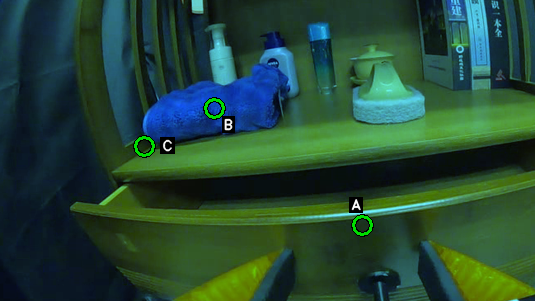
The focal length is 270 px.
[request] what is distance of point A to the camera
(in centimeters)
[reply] 12.6
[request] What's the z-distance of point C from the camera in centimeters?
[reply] 33.7
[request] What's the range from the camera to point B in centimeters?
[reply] 29.1
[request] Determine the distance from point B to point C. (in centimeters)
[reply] 12.7
